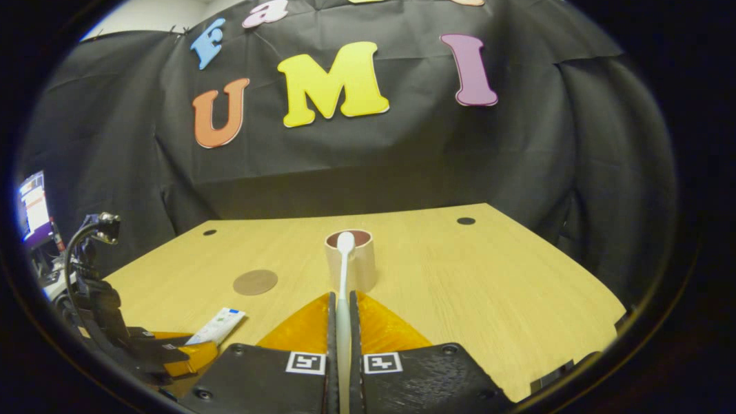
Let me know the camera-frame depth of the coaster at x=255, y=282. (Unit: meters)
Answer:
0.351 meters
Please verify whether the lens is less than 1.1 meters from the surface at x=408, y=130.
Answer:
Yes
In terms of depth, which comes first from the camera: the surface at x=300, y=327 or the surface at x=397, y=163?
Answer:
The surface at x=300, y=327
